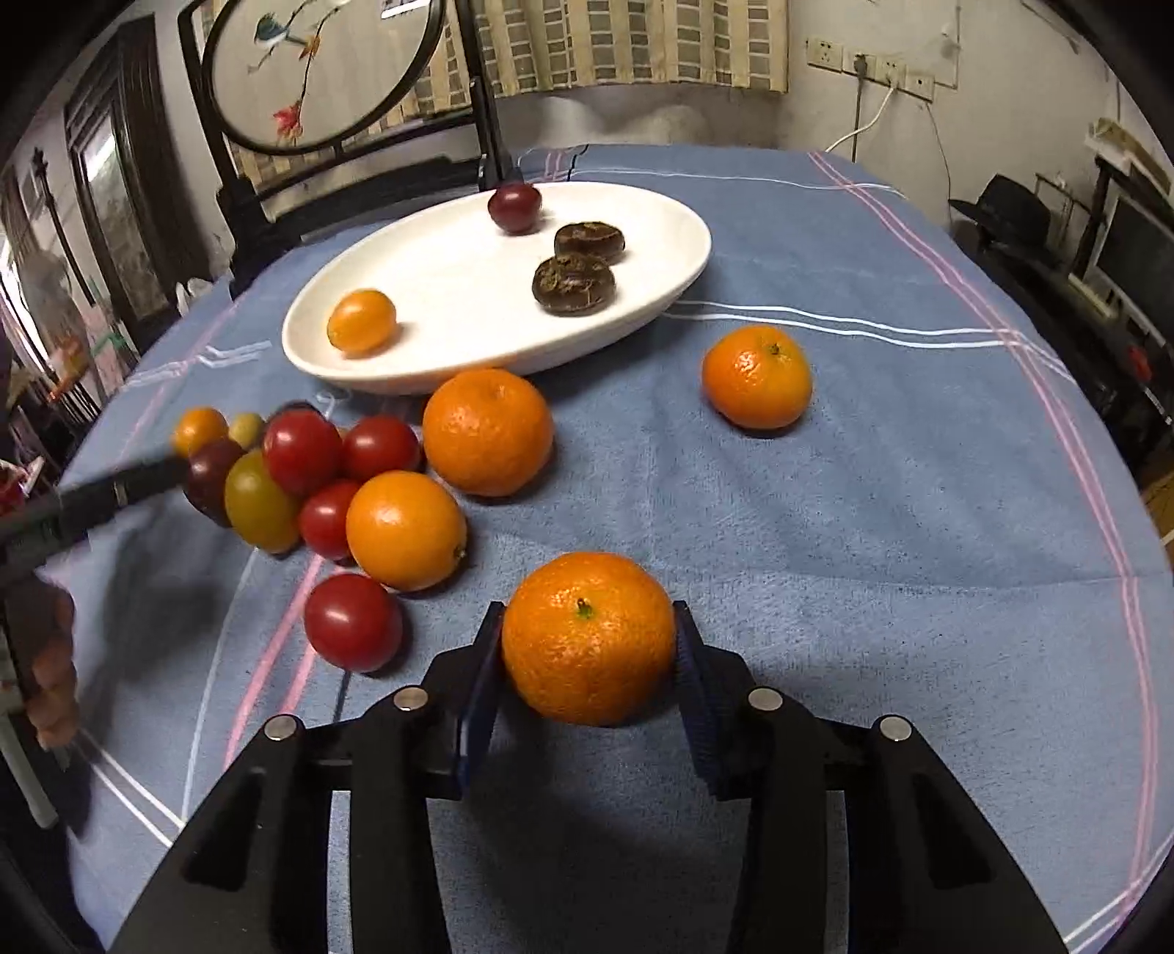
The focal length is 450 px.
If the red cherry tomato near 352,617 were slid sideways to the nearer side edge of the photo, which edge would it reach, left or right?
left
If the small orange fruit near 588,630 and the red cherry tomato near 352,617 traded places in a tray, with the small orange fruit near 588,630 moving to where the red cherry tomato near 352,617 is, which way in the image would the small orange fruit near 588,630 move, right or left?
left
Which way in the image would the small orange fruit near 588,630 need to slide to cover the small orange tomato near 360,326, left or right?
left
